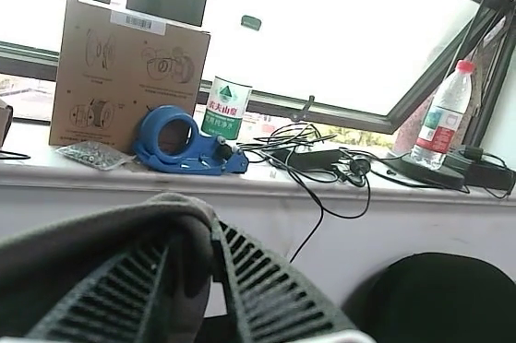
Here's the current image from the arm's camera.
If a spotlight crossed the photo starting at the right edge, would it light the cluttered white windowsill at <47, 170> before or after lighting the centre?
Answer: after
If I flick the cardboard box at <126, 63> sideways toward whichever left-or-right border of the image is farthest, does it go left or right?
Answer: right
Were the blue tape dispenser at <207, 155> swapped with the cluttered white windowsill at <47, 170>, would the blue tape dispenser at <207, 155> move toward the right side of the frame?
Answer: no
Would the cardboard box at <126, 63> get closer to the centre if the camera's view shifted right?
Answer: no
